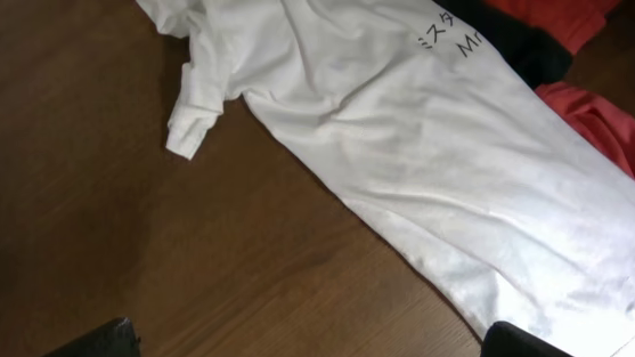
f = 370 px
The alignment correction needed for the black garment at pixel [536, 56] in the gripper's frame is 19.3 cm to the right and 5.6 cm up.
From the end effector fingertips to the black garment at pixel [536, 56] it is 33.6 cm.
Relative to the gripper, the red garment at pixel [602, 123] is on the right.
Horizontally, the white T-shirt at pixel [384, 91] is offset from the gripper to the right.
